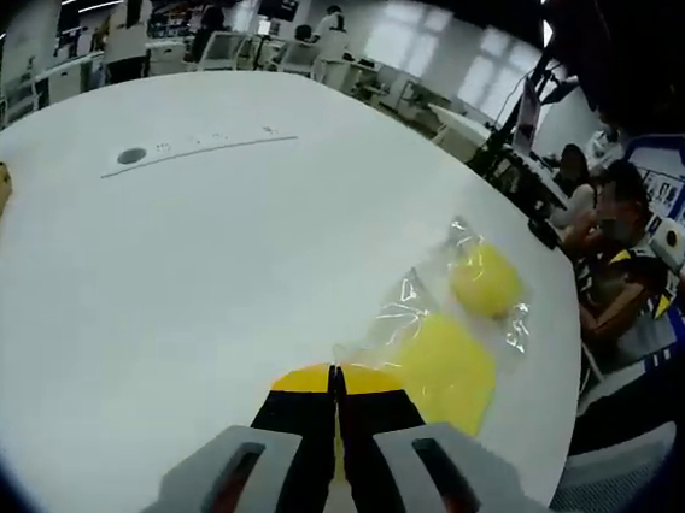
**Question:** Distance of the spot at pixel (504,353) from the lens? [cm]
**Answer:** Around 20.5cm.

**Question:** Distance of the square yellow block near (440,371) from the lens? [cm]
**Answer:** Around 12.8cm.

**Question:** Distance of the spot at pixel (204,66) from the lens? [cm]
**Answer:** Around 155.1cm.

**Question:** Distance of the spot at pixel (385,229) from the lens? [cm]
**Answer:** Around 27.3cm.

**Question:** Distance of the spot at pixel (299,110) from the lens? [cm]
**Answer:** Around 47.4cm.

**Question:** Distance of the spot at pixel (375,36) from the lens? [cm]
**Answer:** Around 364.6cm.

